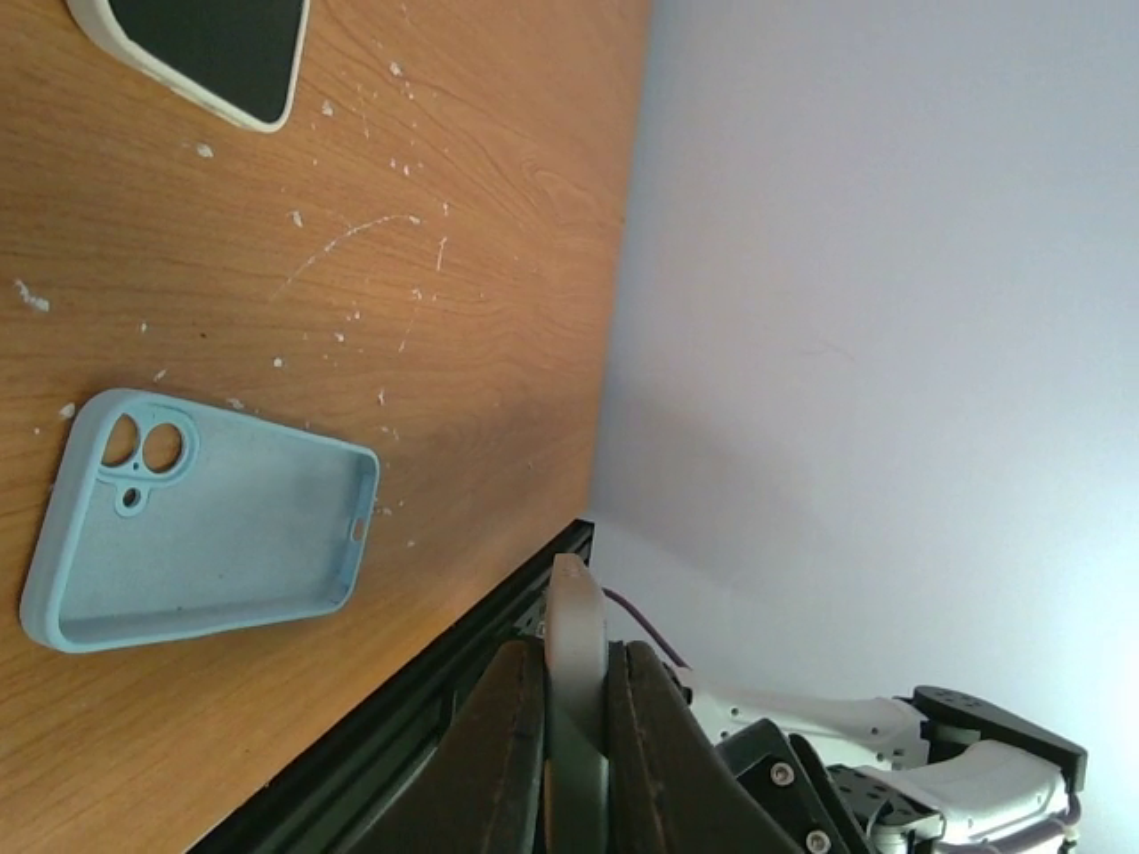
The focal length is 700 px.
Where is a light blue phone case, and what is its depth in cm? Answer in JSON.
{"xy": [198, 516], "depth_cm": 23.8}
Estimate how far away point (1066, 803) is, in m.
0.455
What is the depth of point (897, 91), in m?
0.726
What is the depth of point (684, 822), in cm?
5.2
